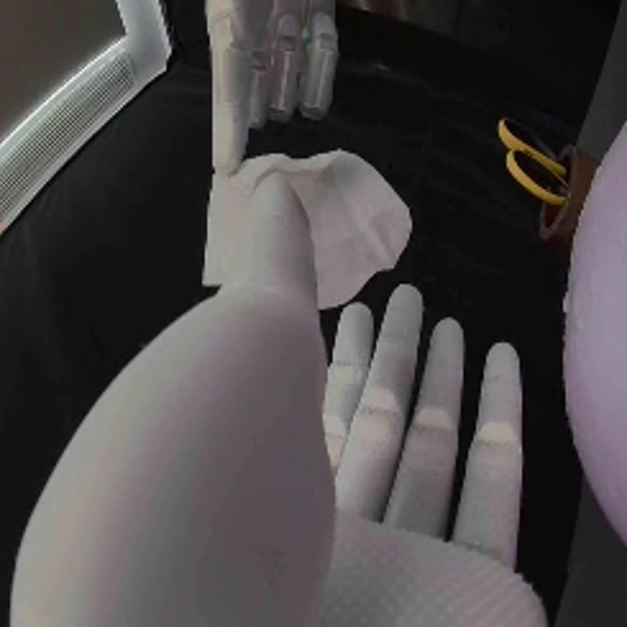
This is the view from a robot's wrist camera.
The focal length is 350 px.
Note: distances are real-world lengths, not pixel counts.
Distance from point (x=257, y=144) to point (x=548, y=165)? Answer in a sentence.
The direct distance between point (x=548, y=165) and point (x=257, y=144) works out to 0.827 metres.
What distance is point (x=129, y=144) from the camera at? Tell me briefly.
The distance between the lens and point (x=129, y=144) is 1.035 metres.
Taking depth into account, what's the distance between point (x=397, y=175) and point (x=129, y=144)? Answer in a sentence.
Taking depth into account, point (x=397, y=175) and point (x=129, y=144) are 0.880 metres apart.
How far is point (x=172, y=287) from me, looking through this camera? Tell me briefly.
The camera sees point (x=172, y=287) at a depth of 0.757 metres.
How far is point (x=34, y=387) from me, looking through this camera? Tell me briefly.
Point (x=34, y=387) is at a depth of 0.644 metres.
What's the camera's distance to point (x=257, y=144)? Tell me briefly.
The photo places point (x=257, y=144) at a depth of 0.964 metres.
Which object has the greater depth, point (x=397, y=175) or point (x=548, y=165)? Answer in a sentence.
Of point (x=397, y=175) and point (x=548, y=165), the one farther from the camera is point (x=397, y=175).
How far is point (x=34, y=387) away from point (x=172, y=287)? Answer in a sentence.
Taking depth into account, point (x=34, y=387) and point (x=172, y=287) are 0.405 metres apart.
